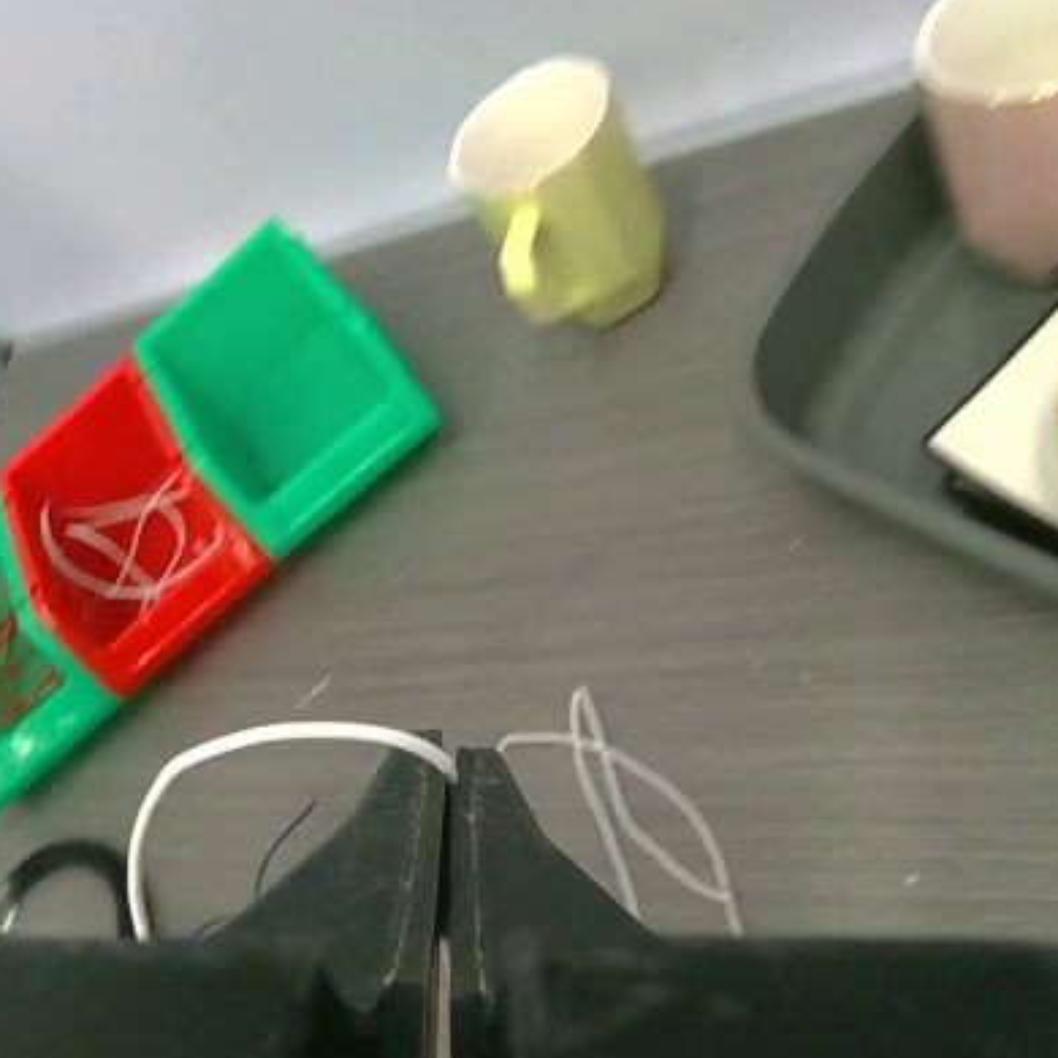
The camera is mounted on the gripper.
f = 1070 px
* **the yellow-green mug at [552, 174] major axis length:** 13 cm.
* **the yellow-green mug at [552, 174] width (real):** 8 cm.
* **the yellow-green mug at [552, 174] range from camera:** 47 cm.
